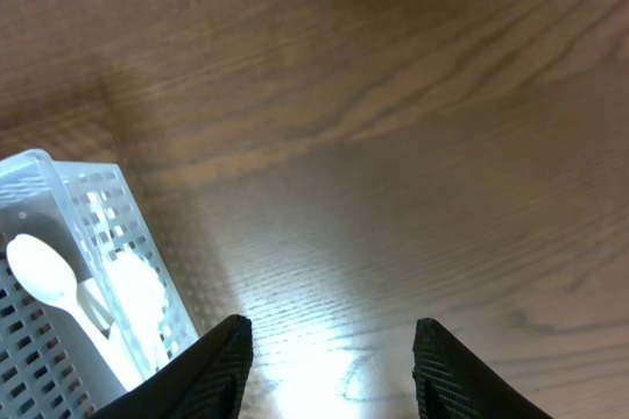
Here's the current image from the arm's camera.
Left or right: which way must the jaws travel to line up with the white handle at (122, 367)? left
Should you shift left or right to be lined up with the white spoon at (43, 272)? left
gripper pushed 7 centimetres where it points... still short of the white handle at (122, 367)? Answer yes or no. yes
How far does the arm still need to advance before the fingertips are even with the white spoon at (43, 272)? around 17.2 centimetres
camera image wise should i go up or down to be aiming at the white handle at (122, 367) down
